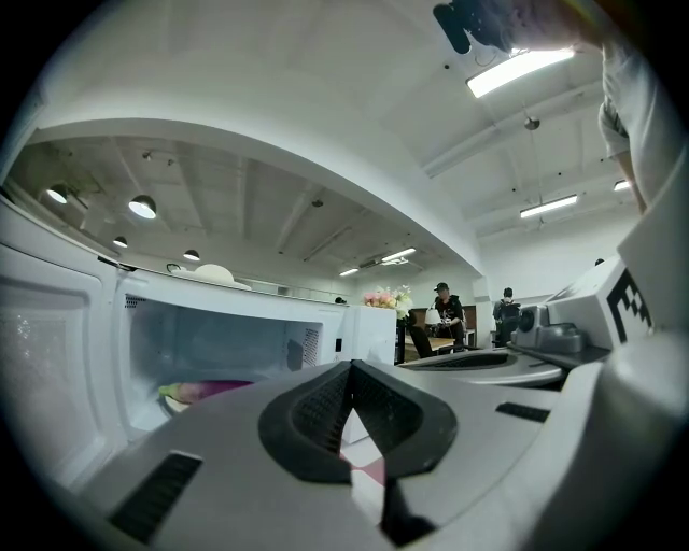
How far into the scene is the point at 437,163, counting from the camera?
I'd say 1.86 m.
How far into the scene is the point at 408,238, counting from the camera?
I'd say 3.95 m.
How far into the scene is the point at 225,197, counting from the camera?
I'd say 2.95 m.
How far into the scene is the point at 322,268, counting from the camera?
I'd say 5.61 m.
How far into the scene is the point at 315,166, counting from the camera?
I'd say 1.19 m.
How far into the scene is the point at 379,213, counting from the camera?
I'd say 1.75 m.
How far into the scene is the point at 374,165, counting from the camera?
Somewhere near 1.57 m.
